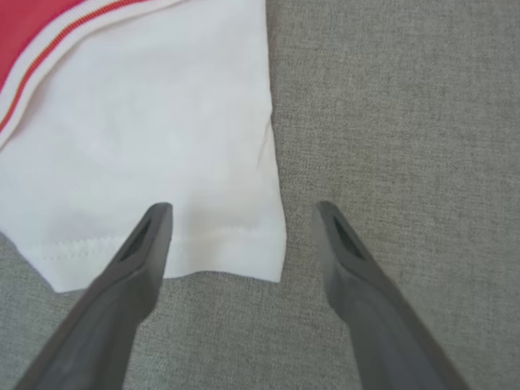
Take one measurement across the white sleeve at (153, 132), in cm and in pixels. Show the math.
Physical size ≈ 10.5 cm
Endpoints: (4, 145), (271, 123)
Size in the image = sqrt((271 - 4)^2 + (145 - 123)^2) = 268 px
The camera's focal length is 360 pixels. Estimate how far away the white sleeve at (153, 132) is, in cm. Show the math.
Depth = focal length * physical size / size in the image = 360 * 10.5 / 268 = 14.1 cm
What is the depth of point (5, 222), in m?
0.136
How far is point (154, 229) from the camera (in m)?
0.091
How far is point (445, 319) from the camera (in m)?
0.117
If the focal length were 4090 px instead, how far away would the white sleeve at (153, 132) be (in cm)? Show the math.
Depth = focal length * physical size / size in the image = 4090 * 10.5 / 268 = 160.2 cm
